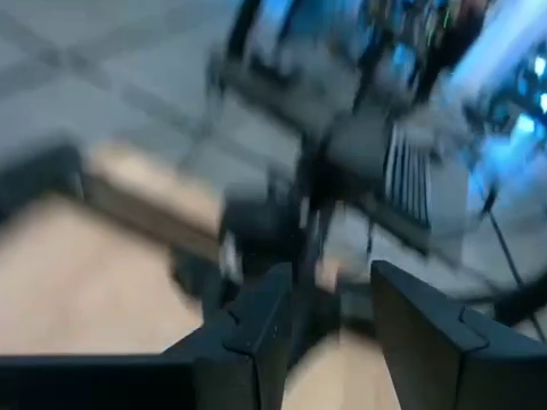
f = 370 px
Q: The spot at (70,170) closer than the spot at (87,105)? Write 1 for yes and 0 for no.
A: 1
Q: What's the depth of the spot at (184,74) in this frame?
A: about 9.8 feet
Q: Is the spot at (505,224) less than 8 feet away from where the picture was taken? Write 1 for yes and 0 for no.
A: 0
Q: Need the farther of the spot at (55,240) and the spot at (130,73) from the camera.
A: the spot at (130,73)
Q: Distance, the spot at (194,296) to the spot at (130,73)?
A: about 9.0 feet
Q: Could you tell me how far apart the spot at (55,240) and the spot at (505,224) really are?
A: about 12.8 feet
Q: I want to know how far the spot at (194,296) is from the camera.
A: about 1.1 feet
